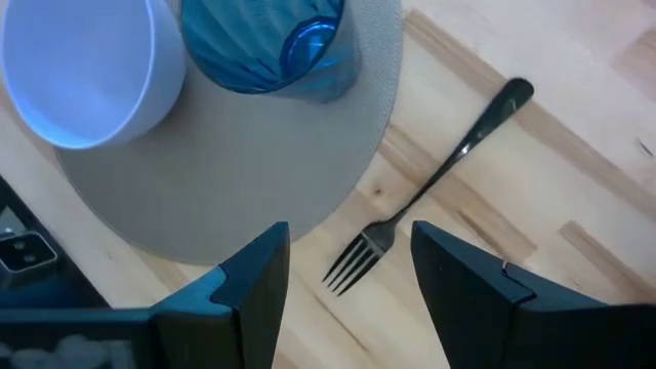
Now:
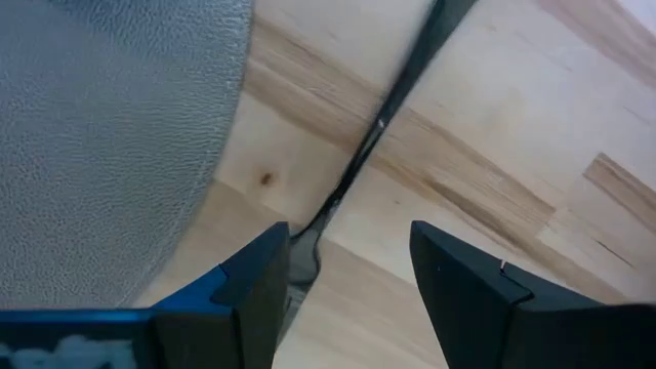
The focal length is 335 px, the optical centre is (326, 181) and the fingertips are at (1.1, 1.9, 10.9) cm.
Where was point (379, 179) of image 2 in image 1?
[431, 204]
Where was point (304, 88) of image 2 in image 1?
[403, 155]
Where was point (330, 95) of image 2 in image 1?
[415, 160]
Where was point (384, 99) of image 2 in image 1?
[440, 166]
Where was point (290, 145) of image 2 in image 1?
[392, 178]
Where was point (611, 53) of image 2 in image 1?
[579, 165]
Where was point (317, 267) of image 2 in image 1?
[391, 242]
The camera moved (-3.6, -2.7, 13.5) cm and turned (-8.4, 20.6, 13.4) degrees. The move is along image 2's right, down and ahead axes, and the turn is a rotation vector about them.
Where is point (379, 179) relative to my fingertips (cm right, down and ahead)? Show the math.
In image 1: (431, 204)
Lens distortion: small
Corrected for the turn = (431, 204) rotated by (8.4, -20.6, -13.4) degrees = (305, 145)
Shift in x = 305 - 379 = -74 px
Pixels from centre = 305 - 326 = -21 px
Depth = (focal length * move right - pixels from centre * move ahead) / shift = (335 * (-3.6) - (-21) * 13.5) / (-74) = (-1206 - (-283.5)) / (-74) = -922.5 / (-74) = 12.5 cm
Right of the camera = (x - centre x) * depth / focal length = (379 - 326) * 12.5 / 335 = 2.0 cm
Down from the camera = (y - centre y) * depth / focal length = (179 - 181) * 12.5 / 335 = -0.1 cm
Offset = (right, down, depth) - fingertips = (2.0, -0.1, 12.5) - (1.1, 1.9, 10.9) = (0.9, -2.0, 1.6) cm
Between the fingers? no
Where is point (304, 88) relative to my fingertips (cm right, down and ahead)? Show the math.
In image 1: (403, 155)
Lens distortion: small
Corrected for the turn = (403, 155) rotated by (8.4, -20.6, -13.4) degrees = (268, 102)
Shift in x = 268 - 304 = -36 px
Pixels from centre = 268 - 326 = -58 px
Depth = (focal length * move right - pixels from centre * move ahead) / shift = (335 * (-3.6) - (-58) * 13.5) / (-36) = (-1206 - (-783)) / (-36) = -423 / (-36) = 11.8 cm
Right of the camera = (x - centre x) * depth / focal length = (304 - 326) * 11.8 / 335 = -0.8 cm
Down from the camera = (y - centre y) * depth / focal length = (88 - 181) * 11.8 / 335 = -3.3 cm
Offset = (right, down, depth) - fingertips = (-0.8, -3.3, 11.8) - (1.1, 1.9, 10.9) = (-1.9, -5.2, 0.9) cm
Between the fingers? no
